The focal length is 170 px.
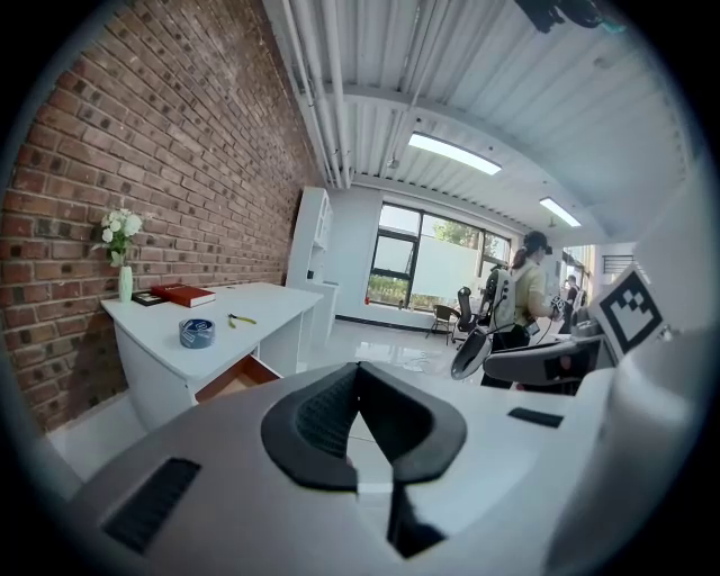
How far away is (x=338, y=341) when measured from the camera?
2210 mm

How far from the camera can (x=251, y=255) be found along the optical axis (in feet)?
4.002

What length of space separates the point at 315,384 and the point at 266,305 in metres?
0.810

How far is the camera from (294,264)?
1.880 meters

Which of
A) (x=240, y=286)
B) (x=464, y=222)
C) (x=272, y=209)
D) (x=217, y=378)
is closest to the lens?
(x=217, y=378)

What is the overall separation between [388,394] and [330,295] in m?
1.886

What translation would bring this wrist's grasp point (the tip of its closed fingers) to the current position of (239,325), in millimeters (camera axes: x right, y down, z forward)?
(-393, 82, 366)

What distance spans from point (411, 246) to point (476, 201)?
5.804ft

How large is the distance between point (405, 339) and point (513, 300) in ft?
6.639

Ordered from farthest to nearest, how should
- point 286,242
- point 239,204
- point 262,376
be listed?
point 286,242 → point 239,204 → point 262,376

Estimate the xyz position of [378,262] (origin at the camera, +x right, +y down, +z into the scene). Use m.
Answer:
(0.422, -0.440, 3.437)

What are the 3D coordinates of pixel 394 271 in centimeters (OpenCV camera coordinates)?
(75.7, -25.8, 347.2)

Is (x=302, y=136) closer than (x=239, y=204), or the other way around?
(x=239, y=204)

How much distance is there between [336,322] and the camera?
3.014 m

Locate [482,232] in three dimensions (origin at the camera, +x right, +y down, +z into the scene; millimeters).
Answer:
(3013, -1259, 3488)

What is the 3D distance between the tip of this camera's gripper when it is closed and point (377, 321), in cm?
325.0

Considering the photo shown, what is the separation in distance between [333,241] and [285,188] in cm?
162.4

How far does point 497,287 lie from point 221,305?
157.3 cm

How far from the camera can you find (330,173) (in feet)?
8.312

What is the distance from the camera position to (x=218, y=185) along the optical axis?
0.707 metres

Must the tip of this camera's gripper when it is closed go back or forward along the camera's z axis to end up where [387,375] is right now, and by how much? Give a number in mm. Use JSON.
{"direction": "back", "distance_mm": 22}

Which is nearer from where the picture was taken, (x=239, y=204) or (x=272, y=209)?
(x=239, y=204)

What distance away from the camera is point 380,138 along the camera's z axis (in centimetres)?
193.5

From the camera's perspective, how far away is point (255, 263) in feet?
4.298

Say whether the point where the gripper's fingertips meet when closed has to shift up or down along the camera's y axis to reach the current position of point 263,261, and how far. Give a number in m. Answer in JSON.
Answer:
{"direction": "up", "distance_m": 0.260}

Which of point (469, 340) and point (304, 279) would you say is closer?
point (469, 340)

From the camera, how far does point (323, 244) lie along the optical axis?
2.442 m
